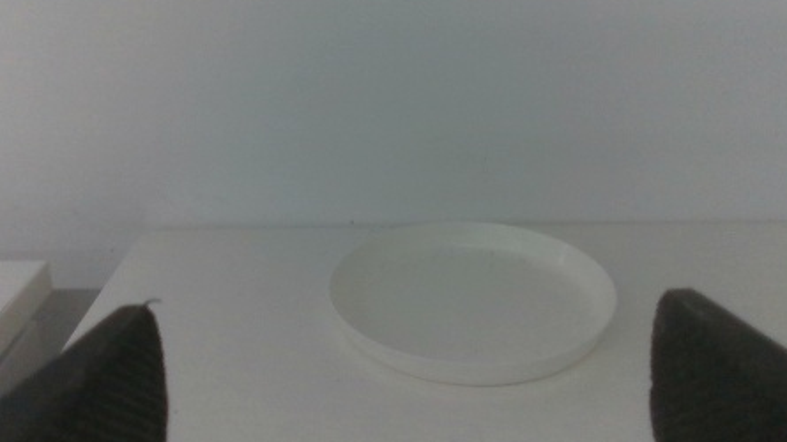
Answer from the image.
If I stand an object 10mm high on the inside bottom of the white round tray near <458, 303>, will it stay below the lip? Yep
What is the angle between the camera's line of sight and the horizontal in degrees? 25°
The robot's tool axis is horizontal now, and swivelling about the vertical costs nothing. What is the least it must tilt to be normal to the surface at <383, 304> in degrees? 90°
